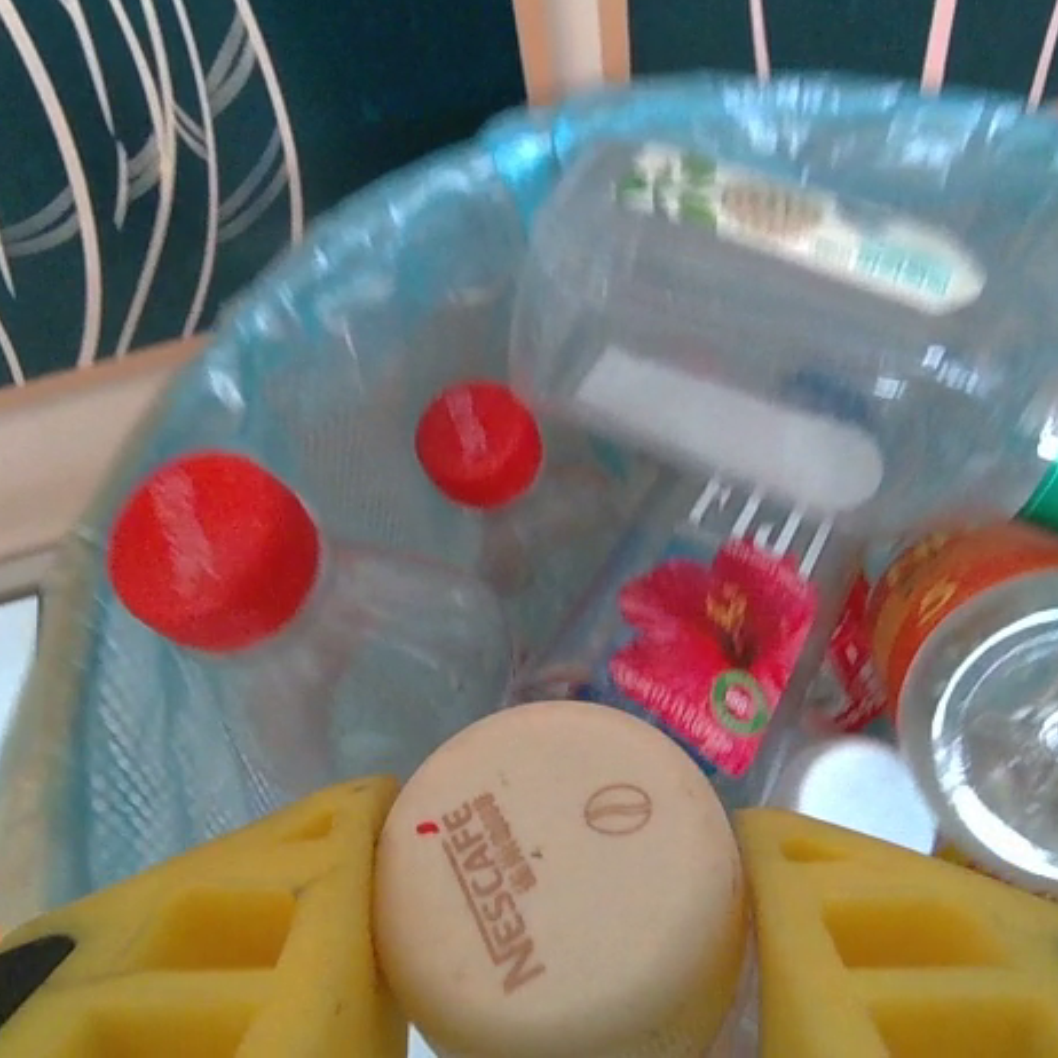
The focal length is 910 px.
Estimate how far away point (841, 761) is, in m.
0.190
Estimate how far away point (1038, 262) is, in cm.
18.1
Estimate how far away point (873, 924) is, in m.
0.070
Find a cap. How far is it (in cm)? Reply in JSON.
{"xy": [214, 541], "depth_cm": 13.5}
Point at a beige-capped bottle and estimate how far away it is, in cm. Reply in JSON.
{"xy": [559, 885], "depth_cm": 7.3}
